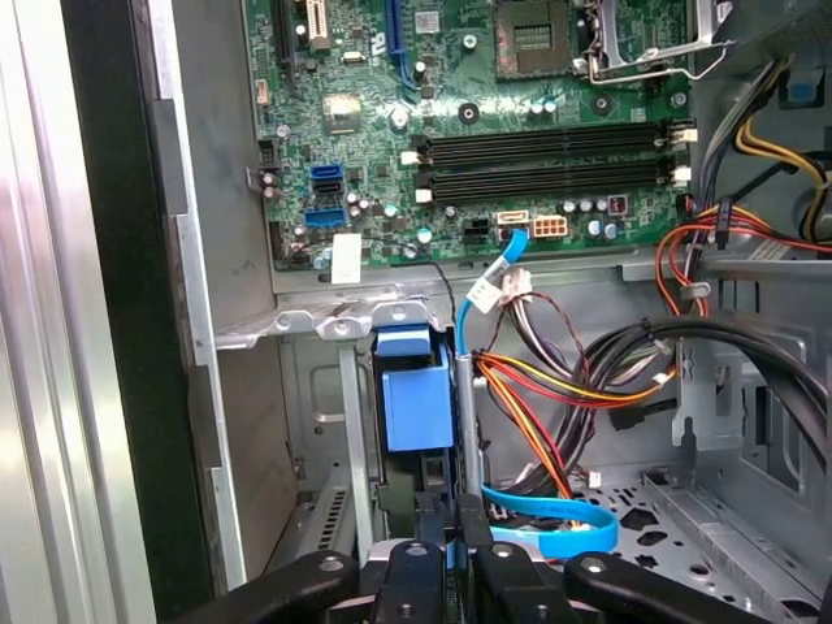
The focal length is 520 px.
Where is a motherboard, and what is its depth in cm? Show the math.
Pixel: (432, 129)
Edges: (256, 136), (688, 108)
Size in pixels = √((688 - 256)² + (136 - 108)²) = 433 px
Physical size ≈ 24.7 cm
Distance from the camera = focal length · physical size / size in pixels = 520 · 24.7 / 433 = 29.7 cm
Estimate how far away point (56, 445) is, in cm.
33.3
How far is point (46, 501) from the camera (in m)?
0.338
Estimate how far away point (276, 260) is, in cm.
30.1
